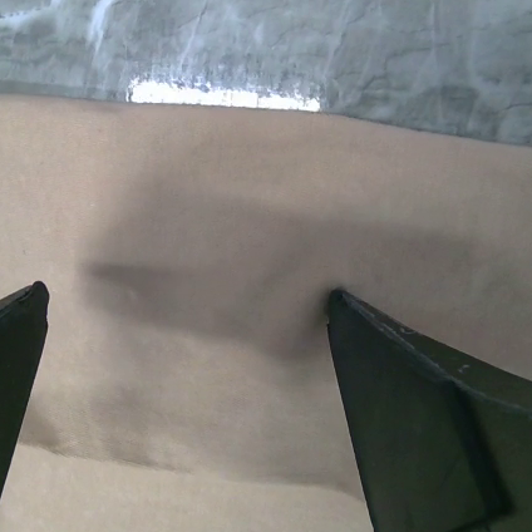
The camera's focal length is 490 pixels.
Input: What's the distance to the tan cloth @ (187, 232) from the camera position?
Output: Approximately 15.8 cm.
